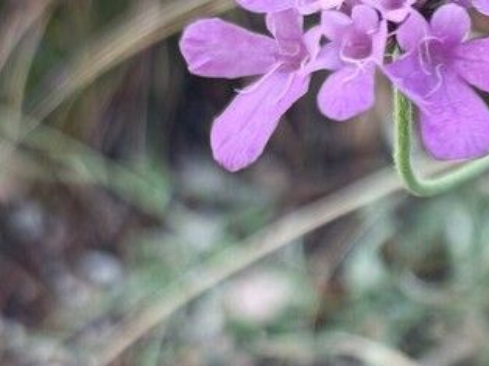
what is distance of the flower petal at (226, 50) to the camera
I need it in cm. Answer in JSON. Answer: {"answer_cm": 19.5}
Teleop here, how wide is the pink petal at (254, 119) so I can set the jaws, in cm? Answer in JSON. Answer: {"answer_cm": 0.4}
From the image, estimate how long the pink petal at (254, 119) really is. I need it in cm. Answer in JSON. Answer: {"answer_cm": 1.0}
